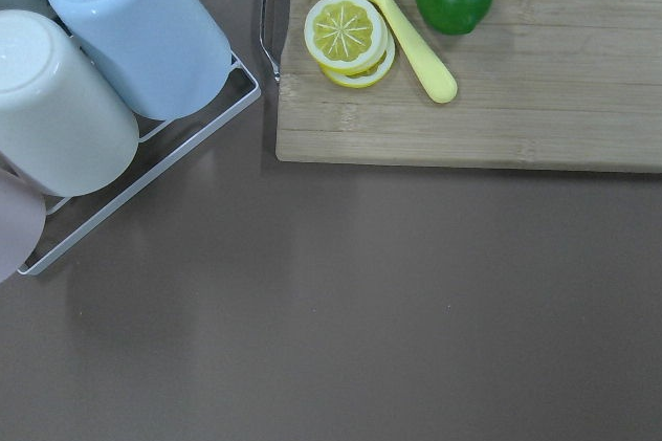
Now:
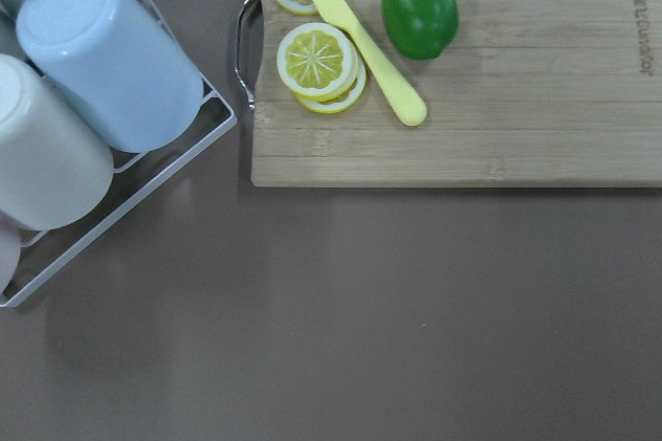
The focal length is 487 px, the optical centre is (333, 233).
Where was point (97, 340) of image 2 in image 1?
[117, 311]
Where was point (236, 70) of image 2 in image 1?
[260, 41]
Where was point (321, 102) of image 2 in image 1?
[348, 75]
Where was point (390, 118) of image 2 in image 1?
[419, 95]
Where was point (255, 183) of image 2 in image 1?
[279, 157]
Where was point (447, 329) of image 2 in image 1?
[469, 311]
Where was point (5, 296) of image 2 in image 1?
[26, 265]
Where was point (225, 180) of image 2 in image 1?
[248, 154]
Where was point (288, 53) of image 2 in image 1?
[316, 24]
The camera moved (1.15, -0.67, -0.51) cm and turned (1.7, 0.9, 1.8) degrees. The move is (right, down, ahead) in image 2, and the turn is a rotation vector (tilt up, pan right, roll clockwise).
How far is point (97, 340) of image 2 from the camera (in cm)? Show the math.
In image 1: (117, 311)
Lens distortion: small
With the camera's turn undone = (117, 311) rotated by (-1.7, -0.9, -1.8) degrees = (109, 333)
Parallax in x = 109 − 97 = 12 px
Pixels from centre = 109 − 333 = -224 px
Depth = (focal length × move right − pixels from centre × move ahead) ÷ parallax = (487 × 1.15 − (-224) × (-0.51)) ÷ 12 = (560.05 − 114.24) ÷ 12 = 445.81 ÷ 12 = 37.2 cm
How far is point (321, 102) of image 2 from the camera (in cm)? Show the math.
In image 1: (348, 75)
Lens distortion: small
With the camera's turn undone = (348, 75) rotated by (-1.7, -0.9, -1.8) degrees = (336, 91)
Parallax in x = 336 − 321 = 15 px
Pixels from centre = 336 − 333 = 3 px
Depth = (focal length × move right − pixels from centre × move ahead) ÷ parallax = (487 × 1.15 − 3 × (-0.51)) ÷ 15 = (560.05 − (-1.53)) ÷ 15 = 561.58 ÷ 15 = 37.4 cm
